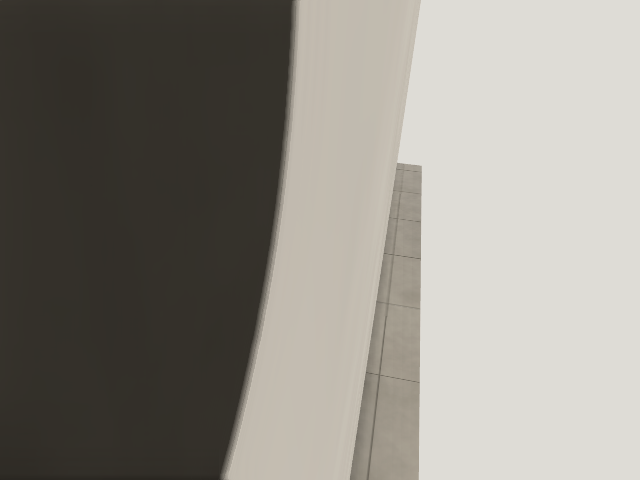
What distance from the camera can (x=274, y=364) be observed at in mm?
24

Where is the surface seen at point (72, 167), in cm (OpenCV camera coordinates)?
(-6.6, -1.9, 12.2)

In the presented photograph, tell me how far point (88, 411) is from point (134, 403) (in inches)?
1.17

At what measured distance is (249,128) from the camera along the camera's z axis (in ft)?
0.85

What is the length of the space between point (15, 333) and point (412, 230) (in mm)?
3653

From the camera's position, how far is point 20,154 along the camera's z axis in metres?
0.10

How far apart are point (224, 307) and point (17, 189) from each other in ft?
0.54

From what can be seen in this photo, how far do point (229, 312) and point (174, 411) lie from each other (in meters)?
0.07

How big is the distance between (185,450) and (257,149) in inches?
6.75

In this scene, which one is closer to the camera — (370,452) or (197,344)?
(197,344)

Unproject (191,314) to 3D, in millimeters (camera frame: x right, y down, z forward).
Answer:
(-61, 35, 215)

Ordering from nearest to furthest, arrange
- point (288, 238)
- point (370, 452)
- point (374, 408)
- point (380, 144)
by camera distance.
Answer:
point (288, 238) → point (380, 144) → point (370, 452) → point (374, 408)

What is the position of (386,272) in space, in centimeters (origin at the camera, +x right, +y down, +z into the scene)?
(45.4, 22.2, 311.3)

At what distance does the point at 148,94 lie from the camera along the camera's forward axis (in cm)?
15.2

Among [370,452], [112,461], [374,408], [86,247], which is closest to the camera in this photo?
[86,247]

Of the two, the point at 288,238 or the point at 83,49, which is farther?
the point at 83,49

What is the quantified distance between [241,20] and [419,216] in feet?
12.42

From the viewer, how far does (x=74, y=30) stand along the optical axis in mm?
115

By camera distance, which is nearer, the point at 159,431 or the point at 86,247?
the point at 86,247

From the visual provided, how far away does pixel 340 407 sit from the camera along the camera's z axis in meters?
0.10

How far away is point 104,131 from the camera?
0.435 ft

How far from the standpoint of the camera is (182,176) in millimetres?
185

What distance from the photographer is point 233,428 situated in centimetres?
31.6
